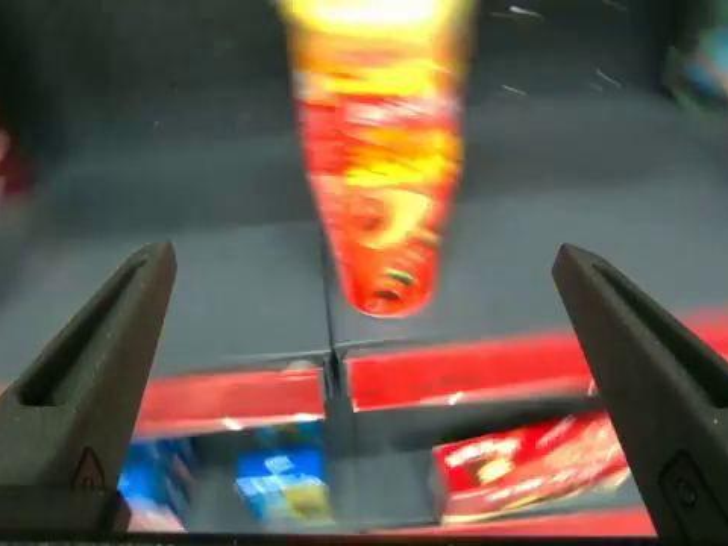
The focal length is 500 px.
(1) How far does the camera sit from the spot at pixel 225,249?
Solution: 408 millimeters
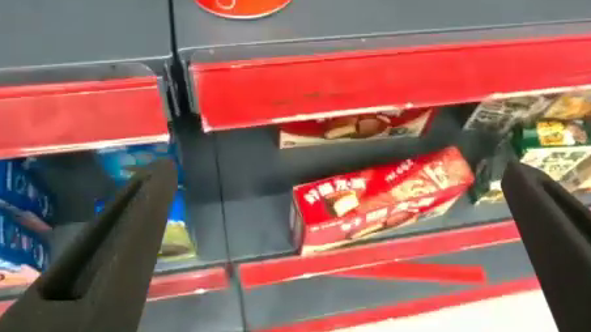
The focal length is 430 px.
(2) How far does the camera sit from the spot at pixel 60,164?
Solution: 639 millimeters
